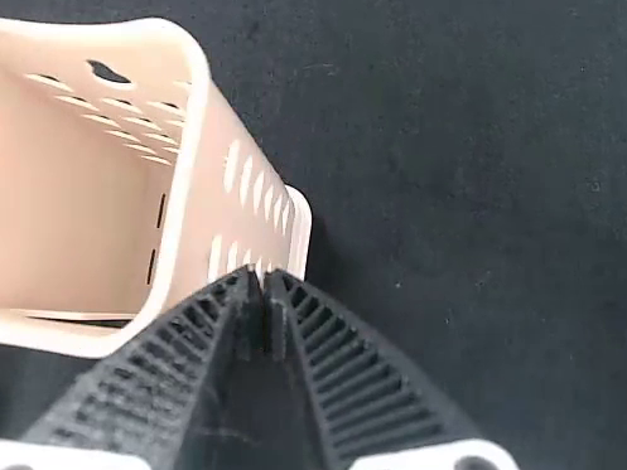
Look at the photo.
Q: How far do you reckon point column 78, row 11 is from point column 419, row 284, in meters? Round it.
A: 0.24 meters
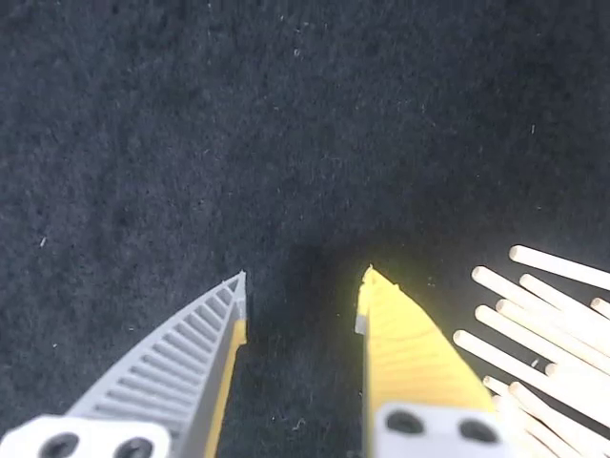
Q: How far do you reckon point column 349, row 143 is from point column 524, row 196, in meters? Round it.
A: 0.06 meters
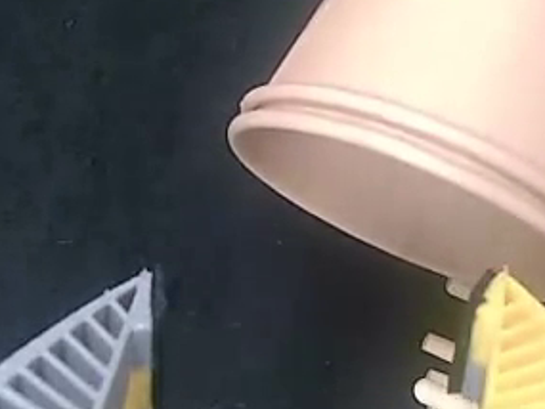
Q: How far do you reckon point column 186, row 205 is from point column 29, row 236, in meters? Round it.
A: 0.04 meters
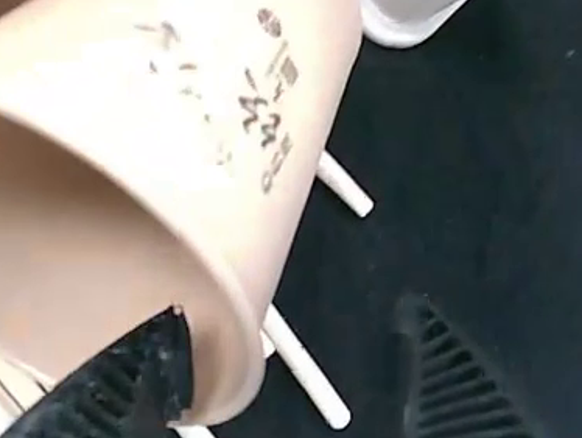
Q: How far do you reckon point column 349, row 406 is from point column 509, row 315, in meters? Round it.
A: 0.06 meters
